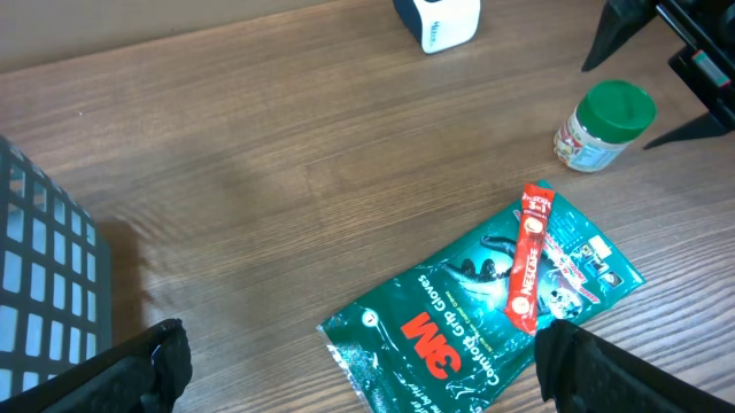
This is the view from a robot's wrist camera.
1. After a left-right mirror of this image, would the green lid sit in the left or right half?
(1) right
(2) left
(2) left
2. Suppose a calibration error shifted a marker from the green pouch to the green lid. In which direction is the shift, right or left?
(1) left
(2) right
(2) right
